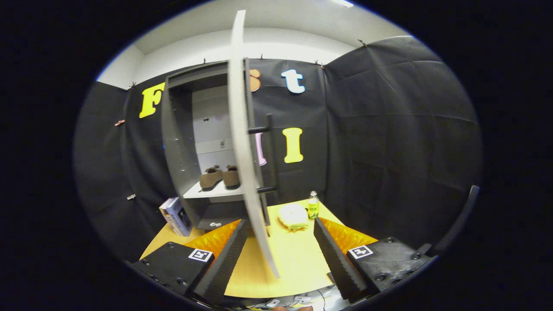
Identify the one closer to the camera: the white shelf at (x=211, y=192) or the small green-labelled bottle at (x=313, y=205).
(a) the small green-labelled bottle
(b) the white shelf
(b)
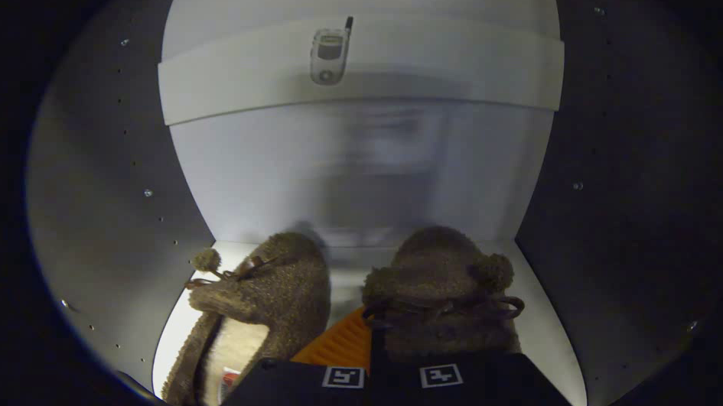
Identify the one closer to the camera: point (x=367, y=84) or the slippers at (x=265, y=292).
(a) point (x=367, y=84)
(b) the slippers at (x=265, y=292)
(b)
